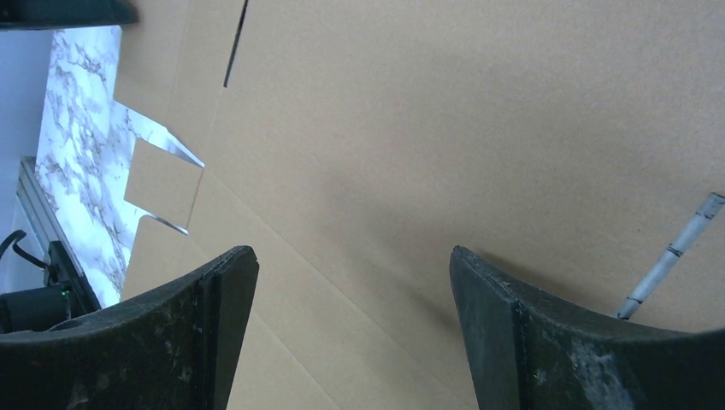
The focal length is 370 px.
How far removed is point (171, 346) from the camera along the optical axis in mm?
84

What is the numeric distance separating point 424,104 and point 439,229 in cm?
5.8

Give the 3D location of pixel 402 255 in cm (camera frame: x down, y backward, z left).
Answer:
(2.3, -17.9, -1.8)

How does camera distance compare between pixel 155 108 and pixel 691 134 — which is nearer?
pixel 691 134

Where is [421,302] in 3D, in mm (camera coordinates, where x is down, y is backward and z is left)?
(45, -174, -26)

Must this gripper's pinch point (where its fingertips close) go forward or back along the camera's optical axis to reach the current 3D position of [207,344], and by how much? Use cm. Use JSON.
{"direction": "back", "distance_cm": 4.6}

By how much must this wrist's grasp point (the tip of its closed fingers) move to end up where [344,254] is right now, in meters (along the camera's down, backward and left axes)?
(0.007, -0.051, 0.006)

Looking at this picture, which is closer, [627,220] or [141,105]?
[627,220]

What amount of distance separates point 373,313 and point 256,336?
0.328 ft

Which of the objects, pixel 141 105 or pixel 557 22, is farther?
pixel 141 105

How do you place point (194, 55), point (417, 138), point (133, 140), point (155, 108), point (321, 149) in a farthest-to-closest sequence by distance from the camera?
point (133, 140), point (155, 108), point (194, 55), point (321, 149), point (417, 138)

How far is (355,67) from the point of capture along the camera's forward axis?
0.193 metres

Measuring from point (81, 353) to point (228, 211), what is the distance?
209 mm

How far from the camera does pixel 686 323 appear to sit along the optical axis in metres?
0.119

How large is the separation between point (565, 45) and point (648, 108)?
0.036 metres

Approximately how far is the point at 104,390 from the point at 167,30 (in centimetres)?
32.2

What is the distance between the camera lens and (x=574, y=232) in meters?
0.137

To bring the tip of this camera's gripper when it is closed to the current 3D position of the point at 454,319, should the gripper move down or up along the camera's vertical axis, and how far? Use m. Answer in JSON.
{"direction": "down", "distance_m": 0.031}

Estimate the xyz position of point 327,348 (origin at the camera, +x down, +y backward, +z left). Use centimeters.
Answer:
(8.0, -21.0, 2.1)

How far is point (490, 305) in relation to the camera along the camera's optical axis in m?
0.100

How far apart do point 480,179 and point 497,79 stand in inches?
1.63

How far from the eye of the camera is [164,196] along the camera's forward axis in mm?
312

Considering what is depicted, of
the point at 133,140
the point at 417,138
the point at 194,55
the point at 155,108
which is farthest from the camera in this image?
the point at 133,140

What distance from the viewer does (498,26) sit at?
150mm

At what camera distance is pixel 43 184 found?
526 millimetres

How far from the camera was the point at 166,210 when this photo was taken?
31.2 cm

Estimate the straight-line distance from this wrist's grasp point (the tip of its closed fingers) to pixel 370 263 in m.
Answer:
0.043
